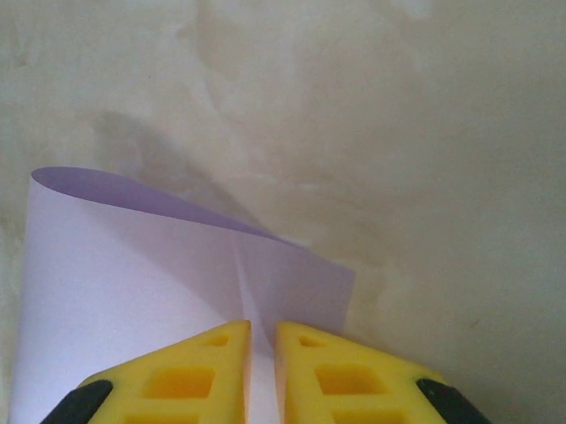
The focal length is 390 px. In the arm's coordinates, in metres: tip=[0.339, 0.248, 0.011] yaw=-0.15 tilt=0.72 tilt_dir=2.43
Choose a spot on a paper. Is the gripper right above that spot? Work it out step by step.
Paper: pixel (135, 268)
Going straight down, the gripper lands at: (271, 339)
Error right in the image ≈ -0.040 m
Error up in the image ≈ 0.012 m
Image right, in the arm's axes = (cos(yaw), sin(yaw)) = (cos(-0.15), sin(-0.15)) = (0.989, -0.149)
Image up, in the arm's axes = (-sin(yaw), cos(yaw)) = (0.149, 0.989)
Move = error right × image right + error up × image up = -0.040 × (0.989, -0.149) + 0.012 × (0.149, 0.989) = (-0.038, 0.018) m
New position = tip + move = (0.339, 0.248) + (-0.038, 0.018) = (0.301, 0.266) m
Distance to move = √((-0.038)² + 0.018²) = 0.042 m
Lined up (within 0.02 m)? 0.042 ≥ 0.02, so no
